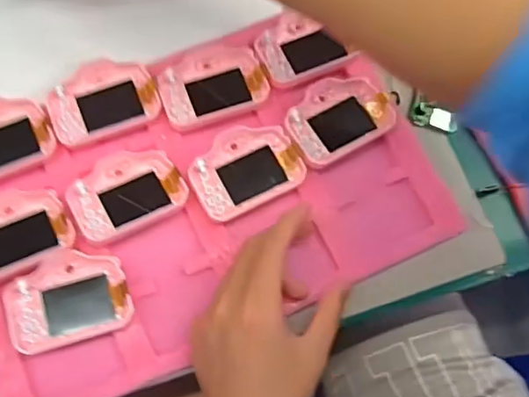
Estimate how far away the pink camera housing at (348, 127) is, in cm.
42.9
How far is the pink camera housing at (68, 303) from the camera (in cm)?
38.1
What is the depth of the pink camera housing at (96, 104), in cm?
42.4
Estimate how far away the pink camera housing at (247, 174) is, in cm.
41.4
